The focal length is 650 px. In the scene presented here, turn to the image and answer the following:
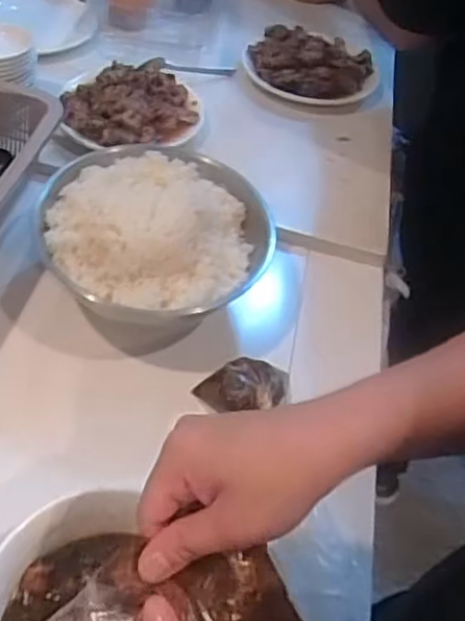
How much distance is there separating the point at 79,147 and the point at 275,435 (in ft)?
1.717

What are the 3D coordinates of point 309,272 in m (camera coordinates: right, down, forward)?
(0.087, -0.047, 0.778)

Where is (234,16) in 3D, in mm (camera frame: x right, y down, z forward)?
(7, -504, 1062)

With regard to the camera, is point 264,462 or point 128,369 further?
point 128,369

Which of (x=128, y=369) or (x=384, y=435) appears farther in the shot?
(x=128, y=369)

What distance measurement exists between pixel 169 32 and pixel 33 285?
20.09 inches

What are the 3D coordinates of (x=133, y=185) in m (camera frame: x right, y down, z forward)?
(-0.098, -0.125, 0.636)

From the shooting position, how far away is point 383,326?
2.650 ft

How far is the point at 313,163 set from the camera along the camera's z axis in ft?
2.737

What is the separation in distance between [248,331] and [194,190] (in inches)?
8.06

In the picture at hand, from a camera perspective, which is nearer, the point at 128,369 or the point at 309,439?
the point at 309,439

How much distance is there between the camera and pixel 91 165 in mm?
667

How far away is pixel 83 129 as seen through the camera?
770 mm

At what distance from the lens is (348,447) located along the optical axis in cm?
35.7

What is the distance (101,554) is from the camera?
0.481 m

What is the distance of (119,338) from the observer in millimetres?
644

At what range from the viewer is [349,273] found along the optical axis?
0.782 m

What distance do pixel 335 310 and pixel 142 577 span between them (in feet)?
1.577

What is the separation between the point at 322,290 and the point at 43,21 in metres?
0.617

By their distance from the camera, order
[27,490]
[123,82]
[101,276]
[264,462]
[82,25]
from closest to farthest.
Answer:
[264,462]
[27,490]
[101,276]
[123,82]
[82,25]

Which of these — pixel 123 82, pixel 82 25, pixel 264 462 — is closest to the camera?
pixel 264 462

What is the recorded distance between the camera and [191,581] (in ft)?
1.224

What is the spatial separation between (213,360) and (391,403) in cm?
30.1
